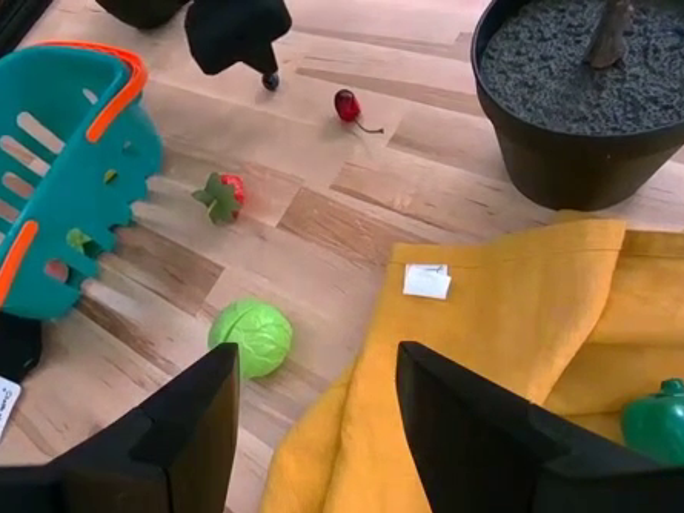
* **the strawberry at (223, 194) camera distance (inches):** 14
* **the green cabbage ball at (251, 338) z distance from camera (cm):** 30
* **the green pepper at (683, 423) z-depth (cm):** 21
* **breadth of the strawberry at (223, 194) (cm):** 3
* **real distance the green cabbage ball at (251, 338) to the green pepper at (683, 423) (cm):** 21
